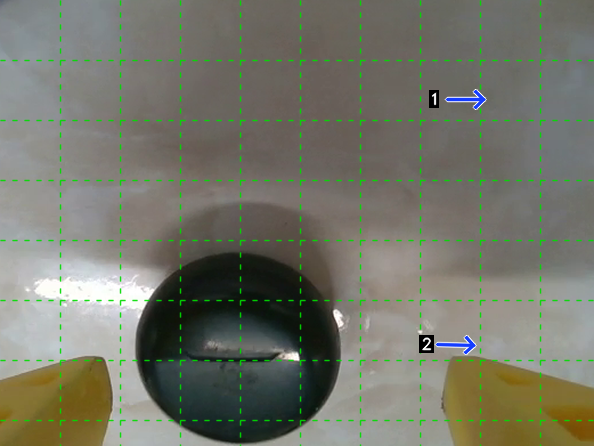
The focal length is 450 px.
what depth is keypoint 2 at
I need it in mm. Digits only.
123
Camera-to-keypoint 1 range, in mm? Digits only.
101
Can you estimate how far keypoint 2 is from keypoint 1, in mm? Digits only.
65
